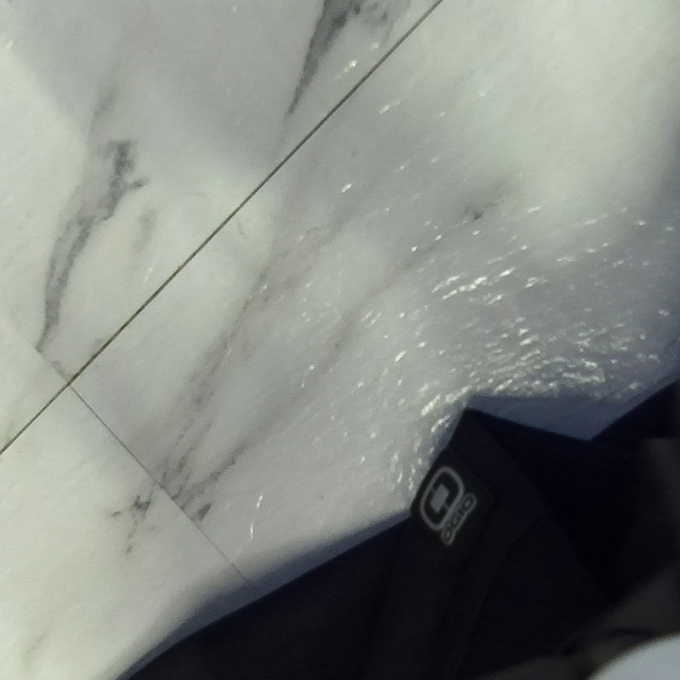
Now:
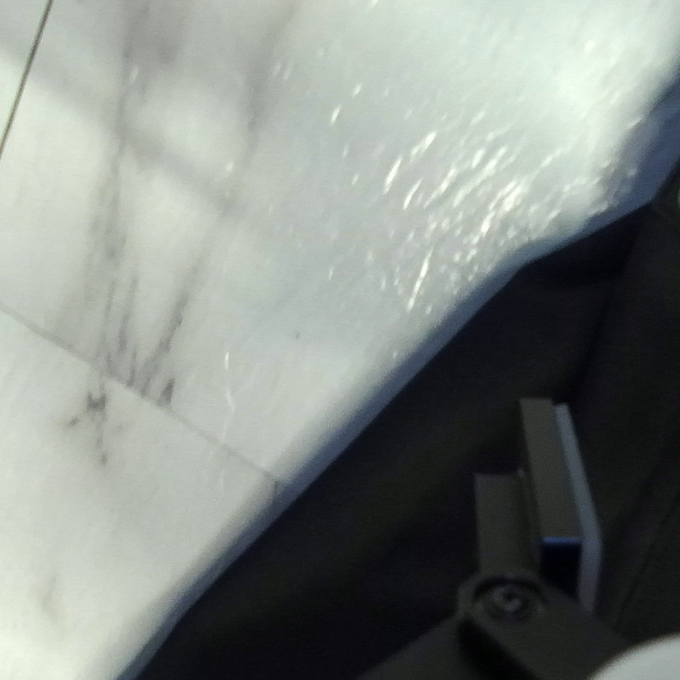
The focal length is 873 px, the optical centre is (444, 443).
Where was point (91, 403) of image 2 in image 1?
[136, 504]
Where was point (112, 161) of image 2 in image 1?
[224, 340]
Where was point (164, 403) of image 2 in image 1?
[196, 519]
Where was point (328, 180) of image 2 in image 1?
[380, 397]
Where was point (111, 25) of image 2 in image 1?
[259, 255]
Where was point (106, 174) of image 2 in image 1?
[216, 347]
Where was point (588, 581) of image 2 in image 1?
on the gripper
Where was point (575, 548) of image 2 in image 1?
on the gripper
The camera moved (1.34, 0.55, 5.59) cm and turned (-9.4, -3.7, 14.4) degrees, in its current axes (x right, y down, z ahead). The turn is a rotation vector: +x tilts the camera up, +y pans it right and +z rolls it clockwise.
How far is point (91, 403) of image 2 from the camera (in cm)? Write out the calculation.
In image 1: (136, 504)
Lens distortion: small
Without the rotation = (136, 504) rotated by (9.4, 3.7, -14.4) degrees = (205, 428)
Parallax in x = 205 − 91 = 114 px
Pixels from centre = 205 − 444 = -239 px
Depth = (focal length × move right − pixels from centre × move ahead) / parallax = (873 × 1.34 − (-239) × 5.59) / 114 = (1169.82 − (-1336.01)) / 114 = 2505.83 / 114 = 22.0 cm
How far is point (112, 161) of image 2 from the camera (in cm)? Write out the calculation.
In image 1: (224, 340)
Lens distortion: small
Without the rotation = (224, 340) rotated by (9.4, 3.7, -14.4) degrees = (240, 247)
Parallax in x = 240 − 112 = 128 px
Pixels from centre = 240 − 444 = -204 px
Depth = (focal length × move right − pixels from centre × move ahead) / parallax = (873 × 1.34 − (-204) × 5.59) / 128 = (1169.82 − (-1140.36)) / 128 = 2310.18 / 128 = 18.0 cm
